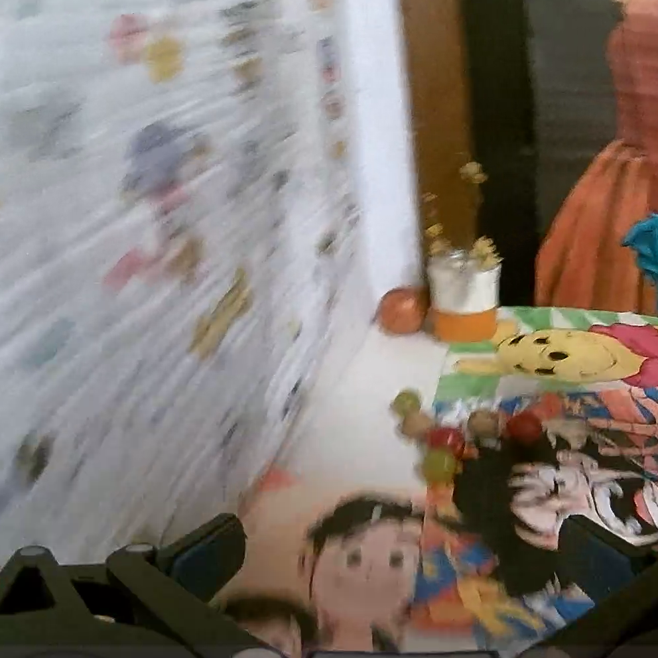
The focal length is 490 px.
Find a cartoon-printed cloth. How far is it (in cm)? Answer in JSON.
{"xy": [608, 364], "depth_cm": 51.6}
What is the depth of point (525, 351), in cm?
56.9
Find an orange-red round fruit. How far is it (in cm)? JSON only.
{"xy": [402, 310], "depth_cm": 60.9}
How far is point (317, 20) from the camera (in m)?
0.349
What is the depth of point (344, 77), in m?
0.505
